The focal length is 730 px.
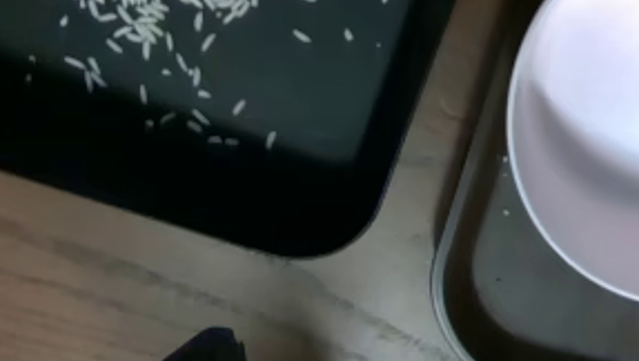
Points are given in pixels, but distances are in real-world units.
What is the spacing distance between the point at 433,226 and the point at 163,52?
0.109 metres

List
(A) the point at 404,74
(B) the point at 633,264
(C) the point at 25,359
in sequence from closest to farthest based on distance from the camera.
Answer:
(B) the point at 633,264, (A) the point at 404,74, (C) the point at 25,359

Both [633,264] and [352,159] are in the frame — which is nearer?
[633,264]

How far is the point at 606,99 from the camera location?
22.7cm

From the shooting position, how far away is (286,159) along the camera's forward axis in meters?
0.254

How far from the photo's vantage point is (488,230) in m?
0.256

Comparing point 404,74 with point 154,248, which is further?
point 154,248

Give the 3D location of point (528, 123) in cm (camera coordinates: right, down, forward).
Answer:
(6.4, -1.7, 21.3)

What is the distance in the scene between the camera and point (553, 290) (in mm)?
261

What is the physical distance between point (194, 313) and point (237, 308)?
16mm

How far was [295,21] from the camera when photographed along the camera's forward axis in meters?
0.237

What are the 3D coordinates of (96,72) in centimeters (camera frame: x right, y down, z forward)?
(-7.2, -3.6, 25.2)

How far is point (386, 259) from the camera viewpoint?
0.878ft

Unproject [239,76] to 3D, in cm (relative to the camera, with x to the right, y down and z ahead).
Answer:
(-2.5, -3.5, 24.6)

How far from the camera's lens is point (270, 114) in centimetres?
24.9

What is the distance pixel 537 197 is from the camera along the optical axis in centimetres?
20.7

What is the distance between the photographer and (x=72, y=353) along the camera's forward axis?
297mm

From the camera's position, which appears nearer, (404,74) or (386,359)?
(404,74)

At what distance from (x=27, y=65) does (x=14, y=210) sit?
2.13 inches

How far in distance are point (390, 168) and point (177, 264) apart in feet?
0.319

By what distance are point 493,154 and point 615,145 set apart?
0.042 meters

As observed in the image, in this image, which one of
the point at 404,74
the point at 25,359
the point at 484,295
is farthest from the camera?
the point at 25,359

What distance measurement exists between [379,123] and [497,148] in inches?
1.63
